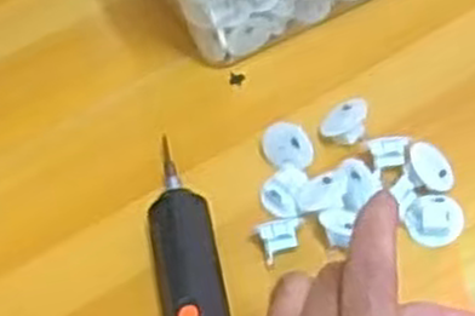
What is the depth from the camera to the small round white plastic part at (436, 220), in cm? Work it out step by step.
Edge pixels: (401, 220), (465, 220)
Actual size across the line of sight ≈ 3.7 cm
Size in the image = 465 − 401 = 64 px
Focal length ≈ 920 px
Depth = focal length × actual size / size in the image = 920 × 3.7 / 64 = 53.2 cm
